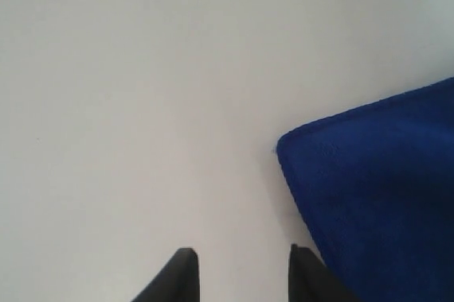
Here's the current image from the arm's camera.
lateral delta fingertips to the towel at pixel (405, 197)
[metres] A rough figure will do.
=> Maybe 0.08 m right.
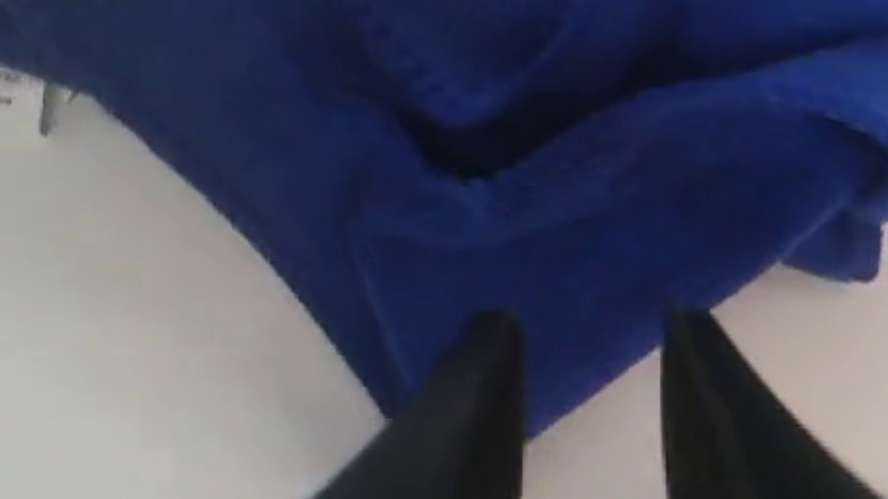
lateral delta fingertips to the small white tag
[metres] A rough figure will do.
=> Maybe 0.12 m left.
